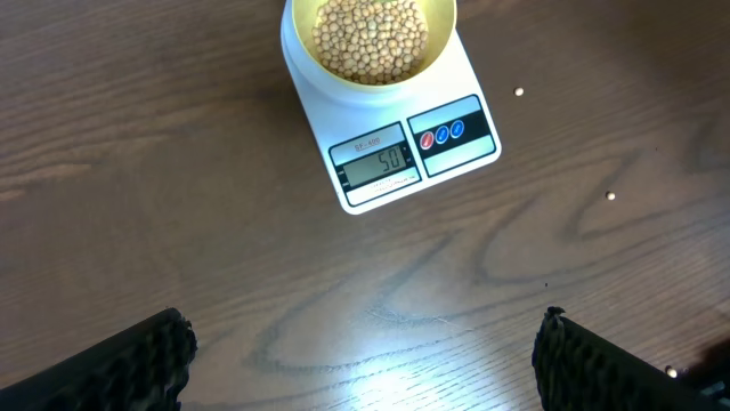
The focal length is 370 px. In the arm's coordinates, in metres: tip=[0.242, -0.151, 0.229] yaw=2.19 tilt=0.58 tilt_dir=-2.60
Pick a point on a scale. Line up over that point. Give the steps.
Scale: at (404, 137)
Spot straight below the gripper: (353, 275)
Error right in the picture ~ 0.042 m
Error up in the picture ~ 0.119 m
Picture right, in the arm's axes = (cos(yaw), sin(yaw)) = (cos(2.19), sin(2.19)) = (-0.580, 0.814)
Picture up, in the arm's axes = (-sin(yaw), cos(yaw)) = (-0.814, -0.580)
Move = error right * picture right + error up * picture up = 0.042 * (-0.580, 0.814) + 0.119 * (-0.814, -0.580) = (-0.121, -0.035) m
Goal = tip + move = (0.242, -0.151) + (-0.121, -0.035) = (0.121, -0.186) m
Distance to move = sqrt((-0.121)**2 + (-0.035)**2) = 0.126 m
Lined up already (within 0.02 m)? 0.126 >= 0.02, so no
